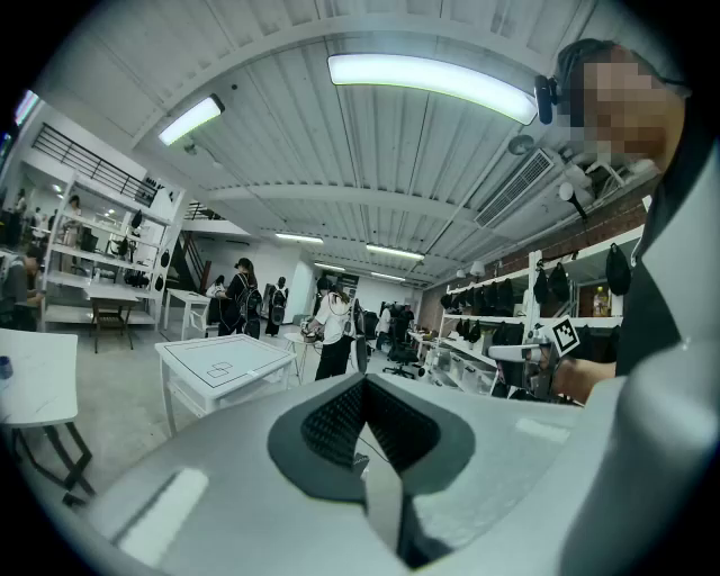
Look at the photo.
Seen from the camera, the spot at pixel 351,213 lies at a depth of 2.96 m.
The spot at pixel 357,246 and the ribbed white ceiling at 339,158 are 2.74 m apart.
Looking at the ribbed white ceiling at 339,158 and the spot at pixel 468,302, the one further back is the spot at pixel 468,302.
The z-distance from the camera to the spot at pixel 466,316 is 2.07 m.
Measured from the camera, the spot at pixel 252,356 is 1.00 m away.
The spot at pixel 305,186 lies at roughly 2.29 m from the camera.
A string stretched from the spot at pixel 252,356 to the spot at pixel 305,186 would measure 2.43 m.
